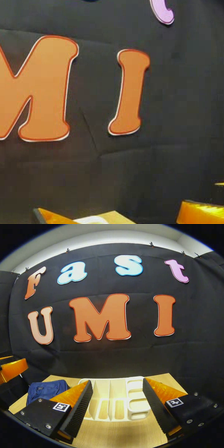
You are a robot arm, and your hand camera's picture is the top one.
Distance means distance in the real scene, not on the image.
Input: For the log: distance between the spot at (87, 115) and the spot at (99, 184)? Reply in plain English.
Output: They're about 28.9 cm apart.
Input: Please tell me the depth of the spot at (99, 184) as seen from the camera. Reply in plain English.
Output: Looks like 80.8 cm.
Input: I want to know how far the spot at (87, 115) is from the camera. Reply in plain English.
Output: The depth is 68.4 cm.
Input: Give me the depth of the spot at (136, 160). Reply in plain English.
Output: Maybe 88.7 cm.
